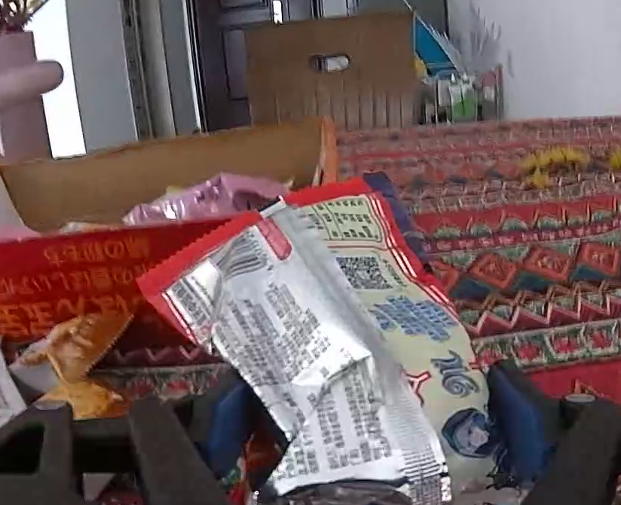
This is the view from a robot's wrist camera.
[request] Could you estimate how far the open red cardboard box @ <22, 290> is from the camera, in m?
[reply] 0.269 m
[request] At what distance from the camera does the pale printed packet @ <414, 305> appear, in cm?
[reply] 14.0 cm
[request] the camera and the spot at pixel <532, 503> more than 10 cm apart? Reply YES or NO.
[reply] NO
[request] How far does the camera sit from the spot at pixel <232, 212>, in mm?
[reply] 268 mm
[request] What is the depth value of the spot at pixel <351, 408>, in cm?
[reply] 11.5 cm
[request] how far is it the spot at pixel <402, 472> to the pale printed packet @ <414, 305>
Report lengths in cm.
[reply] 4.7 cm
